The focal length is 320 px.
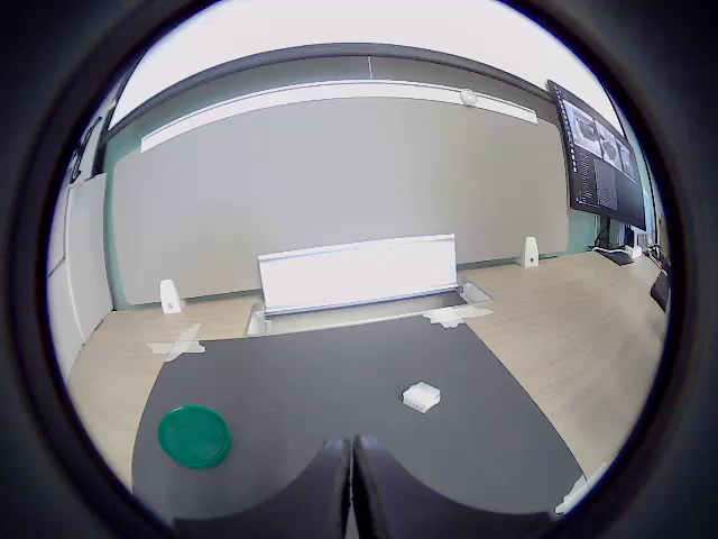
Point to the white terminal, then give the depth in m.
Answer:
[421, 396], 0.247 m

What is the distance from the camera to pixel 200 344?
14.12 inches

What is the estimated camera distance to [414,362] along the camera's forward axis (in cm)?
31.1

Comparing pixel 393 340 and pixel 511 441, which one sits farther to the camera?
pixel 393 340

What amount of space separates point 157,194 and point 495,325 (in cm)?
56.0

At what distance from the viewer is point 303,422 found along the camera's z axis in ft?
0.774

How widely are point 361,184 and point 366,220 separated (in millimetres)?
57

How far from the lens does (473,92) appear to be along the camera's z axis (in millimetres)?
424

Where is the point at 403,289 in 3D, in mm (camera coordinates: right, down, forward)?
(64, 17, 501)

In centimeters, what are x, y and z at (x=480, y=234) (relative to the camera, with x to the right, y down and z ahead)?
(20.8, -7.8, 52.2)

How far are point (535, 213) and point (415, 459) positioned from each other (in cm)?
52.6

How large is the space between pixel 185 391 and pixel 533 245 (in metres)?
0.630

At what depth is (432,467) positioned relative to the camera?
178mm

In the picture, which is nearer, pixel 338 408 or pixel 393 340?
pixel 338 408

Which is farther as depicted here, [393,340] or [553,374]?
[393,340]

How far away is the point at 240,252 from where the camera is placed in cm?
46.9

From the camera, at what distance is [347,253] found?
18.90 inches

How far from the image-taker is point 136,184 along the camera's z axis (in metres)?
0.382

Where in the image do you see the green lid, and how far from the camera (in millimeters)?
(193, 437), 197 millimeters
